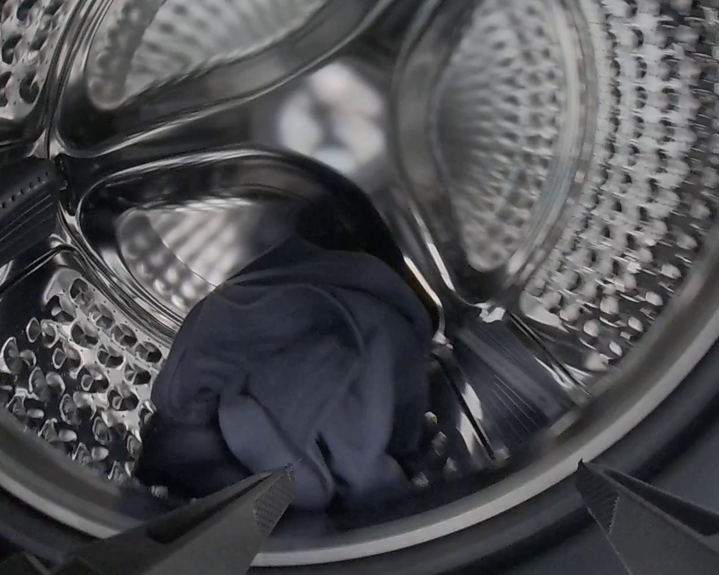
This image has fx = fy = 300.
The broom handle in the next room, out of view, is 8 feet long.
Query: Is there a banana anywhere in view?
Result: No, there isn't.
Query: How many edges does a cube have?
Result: Twelve edges
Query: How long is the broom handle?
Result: The broom handle is 8 feet long.
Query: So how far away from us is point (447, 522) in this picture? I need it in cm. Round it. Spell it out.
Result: ten centimetres
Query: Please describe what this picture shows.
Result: A crumpled dark bluish-grey piece of fabric lies at the bottom of a shiny perforated metal drum, with two dark gripper jaws at the lower edge.
